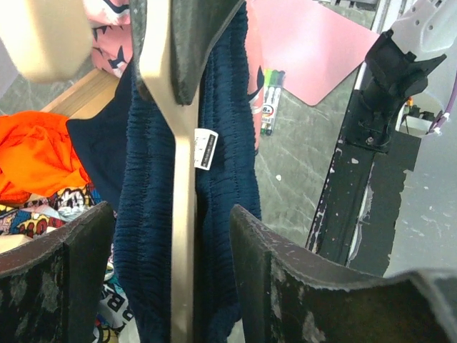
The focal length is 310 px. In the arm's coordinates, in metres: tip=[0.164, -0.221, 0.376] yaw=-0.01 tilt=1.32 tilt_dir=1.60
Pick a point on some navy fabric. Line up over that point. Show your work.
Navy fabric: pixel (227, 92)
Where the gripper would land: (214, 282)
Offset right in the picture ≈ 0.030 m
Offset up in the picture ≈ 0.059 m
Picture right, in the arm's axes = (cos(yaw), sin(yaw)) = (cos(-0.01), sin(-0.01)) = (1.000, -0.010)
Picture up, in the arm's axes = (-sin(yaw), cos(yaw)) = (0.010, 1.000)
Move = offset right × picture right + offset up × picture up = 0.030 × (1.000, -0.010) + 0.059 × (0.010, 1.000) = (0.031, 0.059) m
Goal = tip + move = (0.164, -0.221) + (0.031, 0.059) = (0.195, -0.162) m
Distance to move = √(0.031² + 0.059²) = 0.067 m
Lined up already (within 0.02 m)? 0.067 ≥ 0.02, so no
